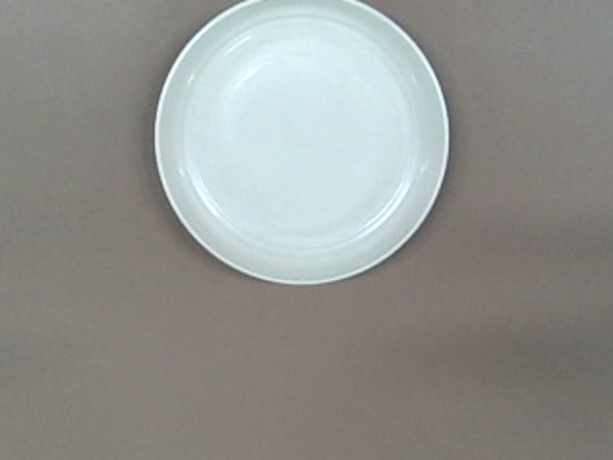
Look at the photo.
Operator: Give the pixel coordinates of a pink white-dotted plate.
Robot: I don't see the pink white-dotted plate anywhere in the frame.
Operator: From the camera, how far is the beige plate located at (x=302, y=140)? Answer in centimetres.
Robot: Around 52.8 centimetres
